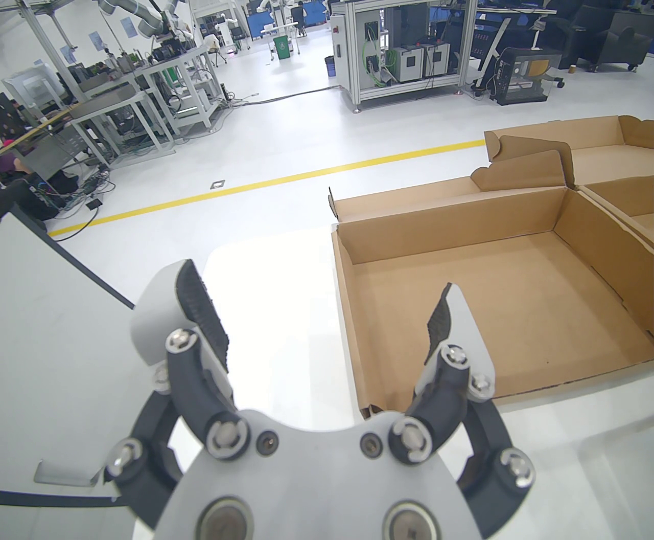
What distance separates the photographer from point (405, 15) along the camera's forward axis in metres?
2.459

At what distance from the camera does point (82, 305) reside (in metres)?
0.433

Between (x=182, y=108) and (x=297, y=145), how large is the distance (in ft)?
6.342

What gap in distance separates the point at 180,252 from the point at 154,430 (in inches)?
71.62

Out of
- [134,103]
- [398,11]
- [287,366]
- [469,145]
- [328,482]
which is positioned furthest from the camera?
[134,103]

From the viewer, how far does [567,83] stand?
244.3 centimetres

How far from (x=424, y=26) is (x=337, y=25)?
120.3cm

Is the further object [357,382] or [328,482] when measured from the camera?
[357,382]

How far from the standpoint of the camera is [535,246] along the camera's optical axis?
0.322 meters

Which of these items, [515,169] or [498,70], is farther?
[498,70]

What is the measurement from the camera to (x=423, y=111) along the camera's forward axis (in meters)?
2.409

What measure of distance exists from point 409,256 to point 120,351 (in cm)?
59.2

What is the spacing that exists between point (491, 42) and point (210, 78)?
3511 millimetres

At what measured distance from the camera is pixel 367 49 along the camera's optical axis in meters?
2.317

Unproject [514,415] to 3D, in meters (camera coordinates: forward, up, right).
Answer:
(0.210, -0.129, 0.177)

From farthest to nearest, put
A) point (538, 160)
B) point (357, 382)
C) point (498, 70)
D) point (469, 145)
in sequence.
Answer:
1. point (498, 70)
2. point (469, 145)
3. point (538, 160)
4. point (357, 382)

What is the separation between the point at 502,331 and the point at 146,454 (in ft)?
1.027

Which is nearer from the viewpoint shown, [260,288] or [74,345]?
[260,288]

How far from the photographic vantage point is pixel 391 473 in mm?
54

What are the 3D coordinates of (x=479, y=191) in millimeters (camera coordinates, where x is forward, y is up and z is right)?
(499, 171, 334)

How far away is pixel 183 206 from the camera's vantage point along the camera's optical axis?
203.4cm

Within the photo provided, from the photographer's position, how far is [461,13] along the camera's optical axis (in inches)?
85.41

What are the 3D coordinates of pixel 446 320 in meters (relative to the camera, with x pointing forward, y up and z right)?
(0.100, -0.020, 0.053)
